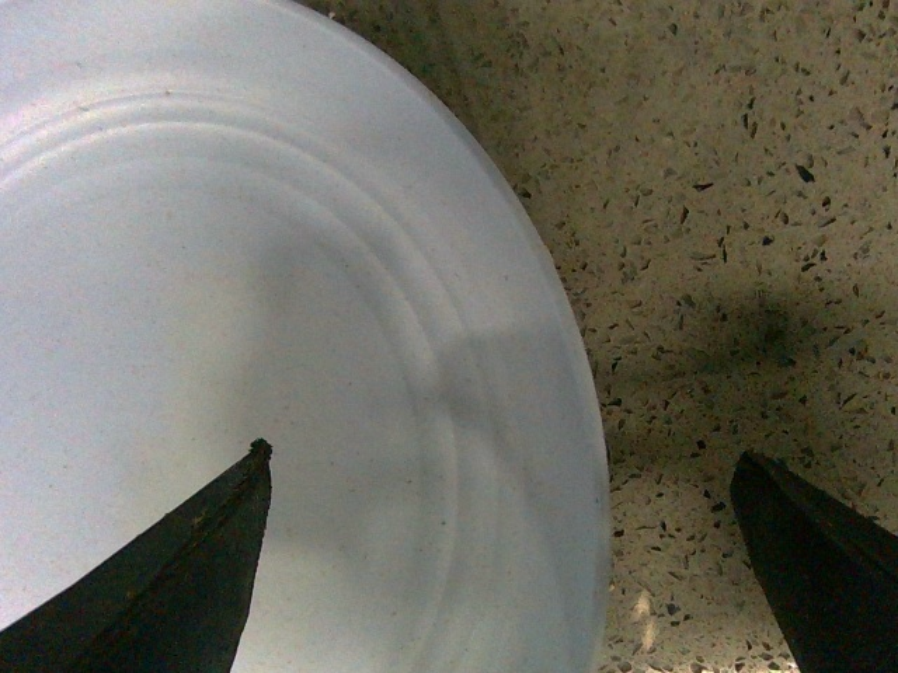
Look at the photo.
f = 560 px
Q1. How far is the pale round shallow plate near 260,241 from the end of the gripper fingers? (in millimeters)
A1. 73

